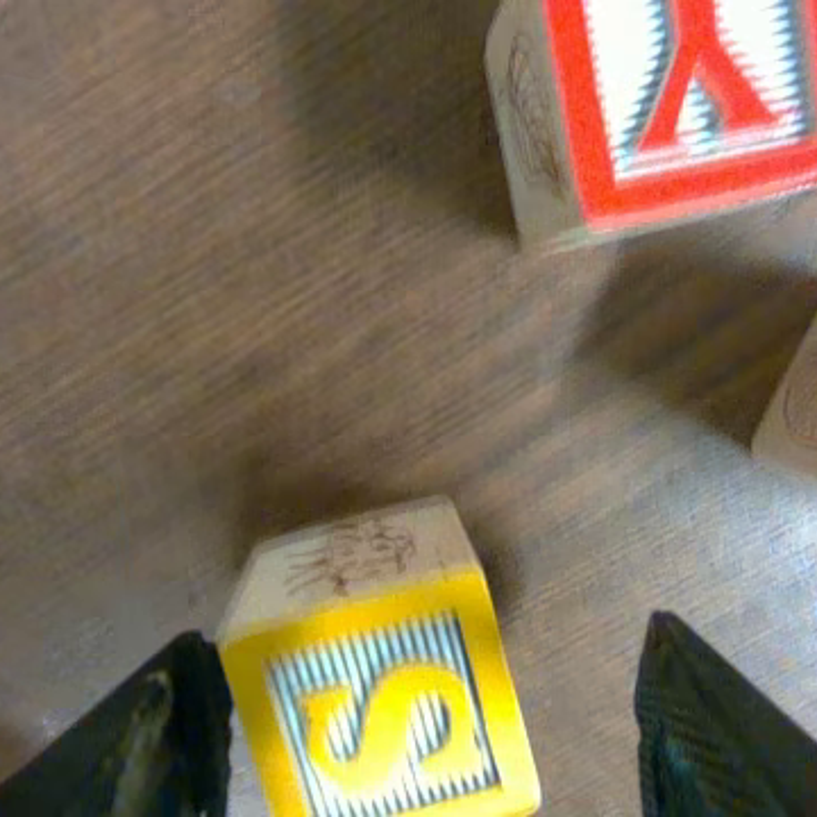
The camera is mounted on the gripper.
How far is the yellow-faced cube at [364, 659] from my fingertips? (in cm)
1.6

